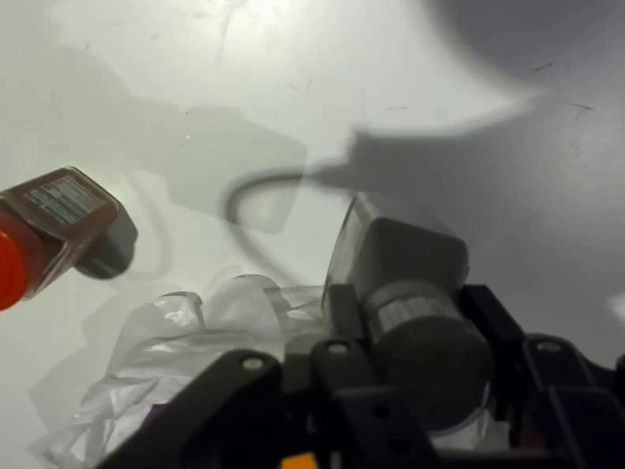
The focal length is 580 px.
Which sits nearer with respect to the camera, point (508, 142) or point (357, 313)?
point (357, 313)

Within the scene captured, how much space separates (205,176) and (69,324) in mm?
138

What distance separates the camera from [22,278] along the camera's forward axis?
25.4cm

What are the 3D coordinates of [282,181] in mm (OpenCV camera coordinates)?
(-18, -32, 345)

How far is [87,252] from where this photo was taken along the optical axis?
0.33 meters

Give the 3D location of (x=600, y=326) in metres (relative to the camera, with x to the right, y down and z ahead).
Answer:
(0.180, 0.058, 0.364)

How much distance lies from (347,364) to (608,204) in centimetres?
28.0

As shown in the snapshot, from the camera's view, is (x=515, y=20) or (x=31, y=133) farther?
(x=31, y=133)

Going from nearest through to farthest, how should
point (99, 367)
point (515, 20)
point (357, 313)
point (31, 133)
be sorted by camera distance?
point (357, 313)
point (515, 20)
point (31, 133)
point (99, 367)

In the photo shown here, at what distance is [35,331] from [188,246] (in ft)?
0.40

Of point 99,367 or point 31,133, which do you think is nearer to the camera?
point 31,133

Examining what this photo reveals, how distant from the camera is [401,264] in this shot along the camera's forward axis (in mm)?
169

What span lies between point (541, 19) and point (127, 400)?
30.6 centimetres

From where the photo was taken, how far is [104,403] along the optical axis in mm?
328

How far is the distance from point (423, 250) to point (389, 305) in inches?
1.09

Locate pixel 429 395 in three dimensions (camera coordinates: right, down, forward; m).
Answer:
(0.028, 0.039, 0.140)

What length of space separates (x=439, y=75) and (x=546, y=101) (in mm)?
62

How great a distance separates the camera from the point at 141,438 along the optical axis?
9.6cm

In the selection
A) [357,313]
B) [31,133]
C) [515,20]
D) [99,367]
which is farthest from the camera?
[99,367]

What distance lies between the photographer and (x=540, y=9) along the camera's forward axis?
313mm

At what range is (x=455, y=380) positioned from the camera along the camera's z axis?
139mm

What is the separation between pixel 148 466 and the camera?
9.0cm

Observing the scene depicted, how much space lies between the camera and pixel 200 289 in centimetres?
36.7
